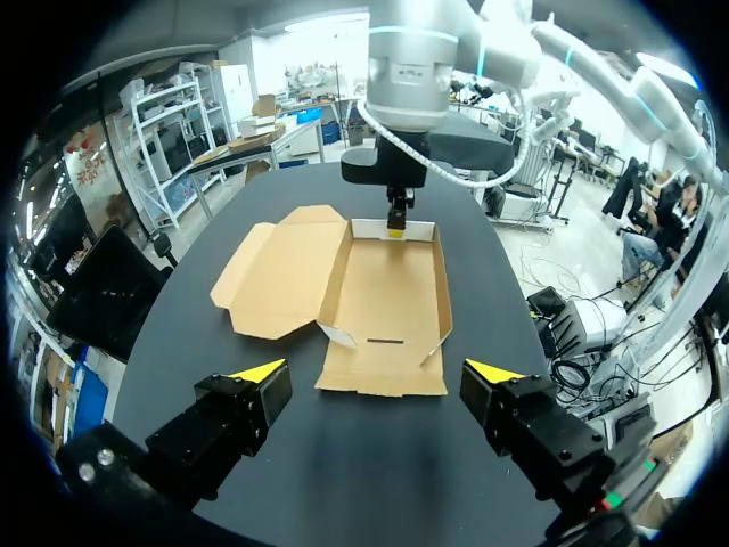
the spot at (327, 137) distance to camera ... 3366 mm
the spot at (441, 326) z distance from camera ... 295 mm
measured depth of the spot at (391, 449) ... 202 mm
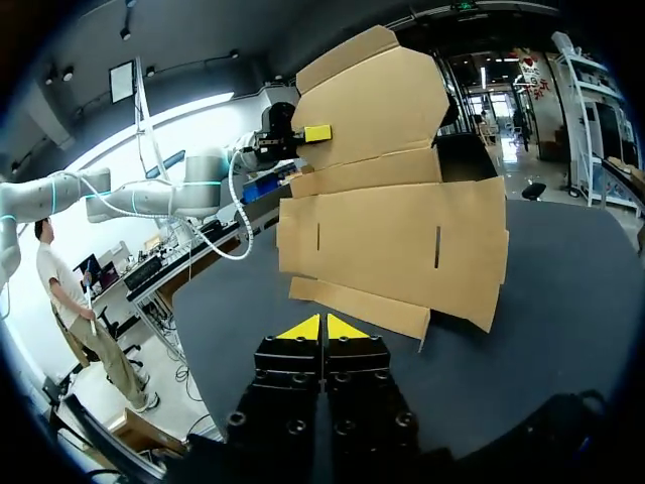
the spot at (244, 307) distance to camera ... 386 mm
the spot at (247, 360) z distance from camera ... 255 mm
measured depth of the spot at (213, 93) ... 2523 mm
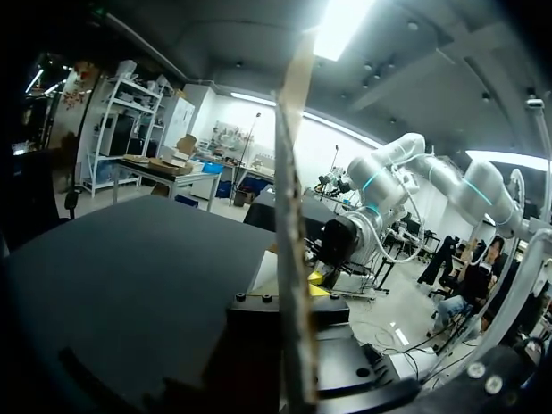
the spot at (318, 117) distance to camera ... 4075 mm
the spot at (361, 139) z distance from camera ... 4554 mm
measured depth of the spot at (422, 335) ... 1105 mm
